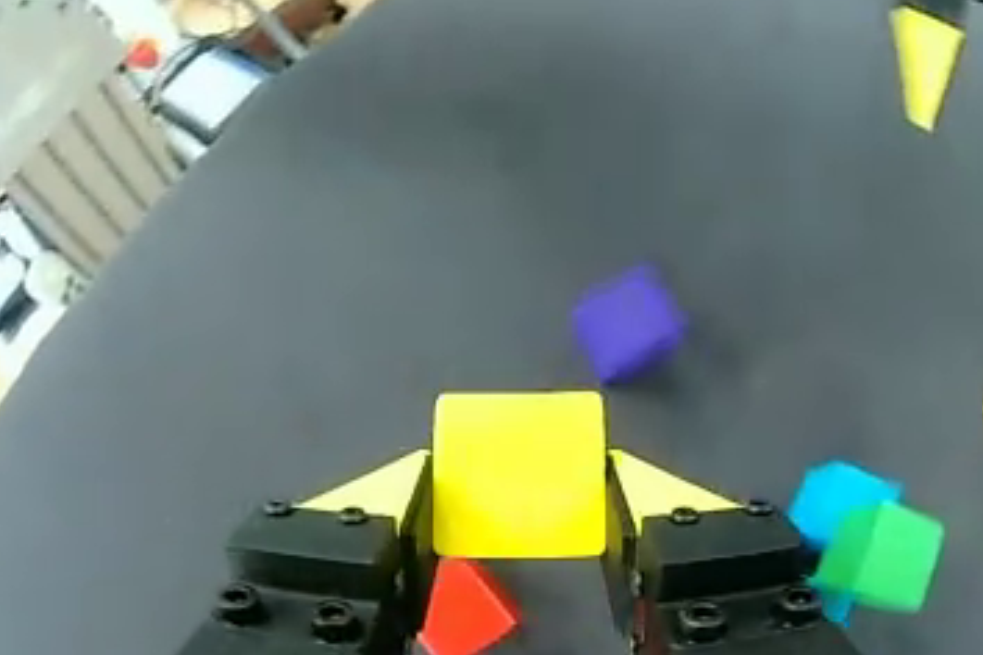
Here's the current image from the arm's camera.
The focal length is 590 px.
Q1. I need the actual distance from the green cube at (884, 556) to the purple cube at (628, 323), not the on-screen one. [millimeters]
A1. Straight line: 121 mm.

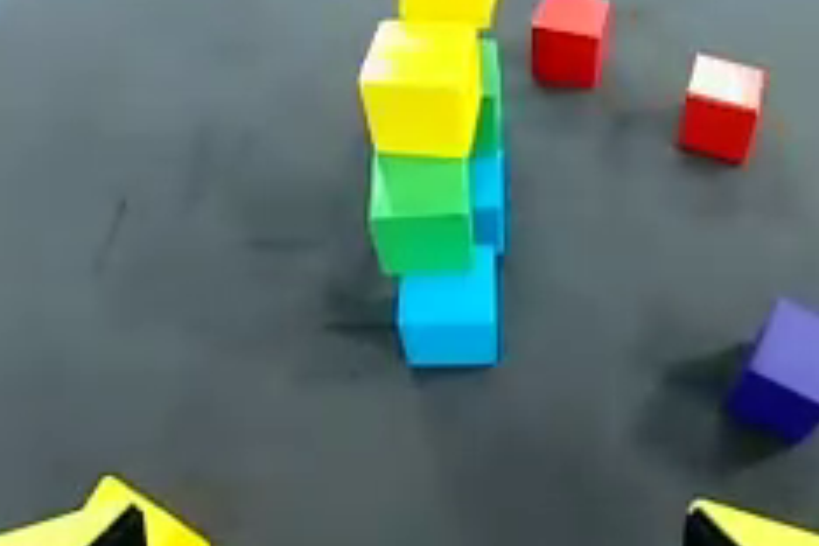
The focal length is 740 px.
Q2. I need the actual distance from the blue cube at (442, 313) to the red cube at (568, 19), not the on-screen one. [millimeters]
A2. Straight line: 156 mm.

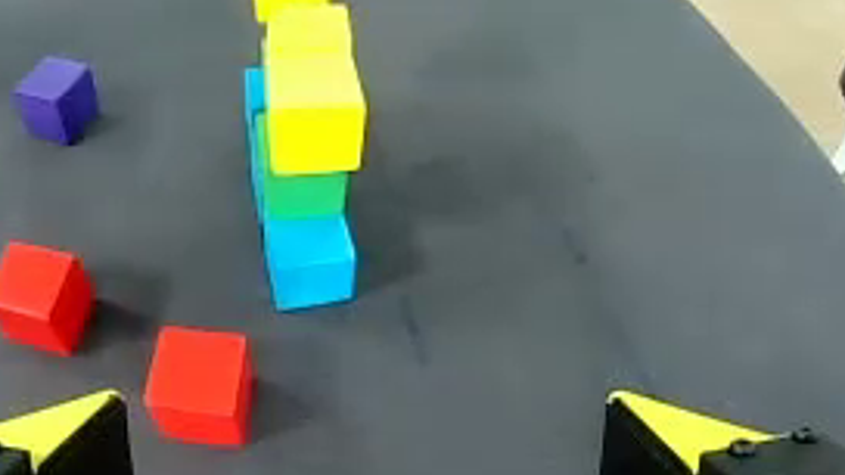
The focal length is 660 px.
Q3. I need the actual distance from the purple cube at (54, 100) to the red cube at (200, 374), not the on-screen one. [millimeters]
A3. Straight line: 163 mm.

